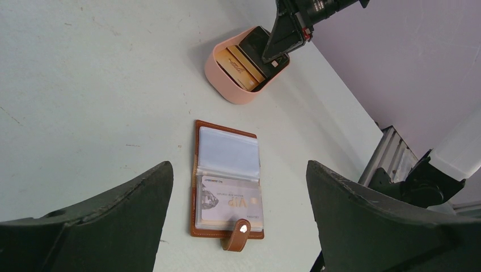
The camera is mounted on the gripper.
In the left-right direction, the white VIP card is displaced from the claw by 1.2 cm left.
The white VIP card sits 31.2 cm from the camera.
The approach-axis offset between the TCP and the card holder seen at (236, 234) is 1.1 cm.
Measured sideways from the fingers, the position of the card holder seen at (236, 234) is 0.5 cm left.
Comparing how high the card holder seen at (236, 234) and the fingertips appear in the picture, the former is lower.
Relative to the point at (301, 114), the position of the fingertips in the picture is lower.
